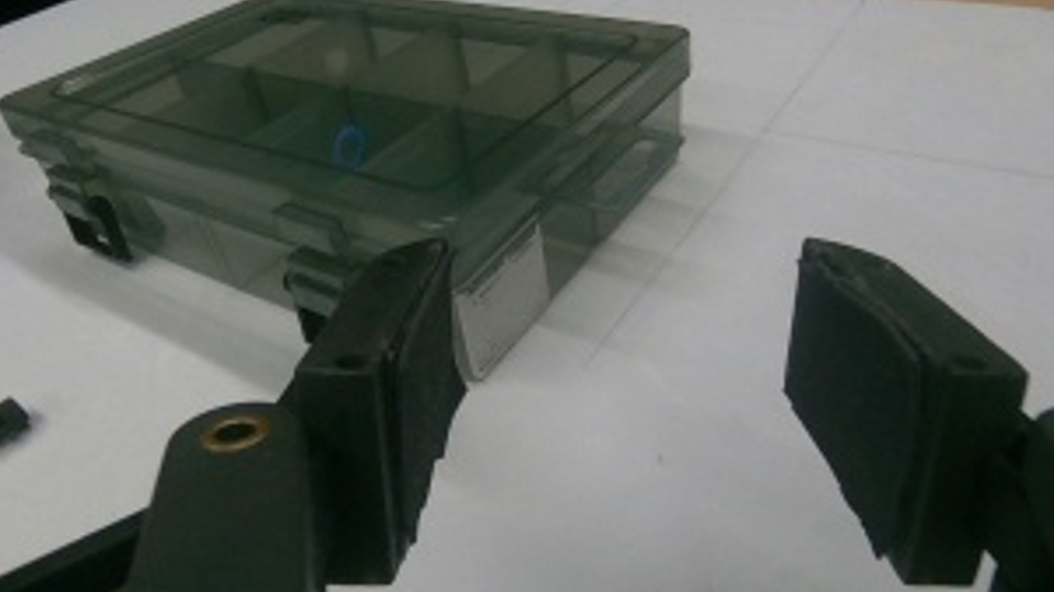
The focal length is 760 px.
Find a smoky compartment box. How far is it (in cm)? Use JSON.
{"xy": [330, 127], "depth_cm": 25.3}
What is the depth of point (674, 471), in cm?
17.1
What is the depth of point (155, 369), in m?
0.215
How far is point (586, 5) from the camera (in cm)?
41.2
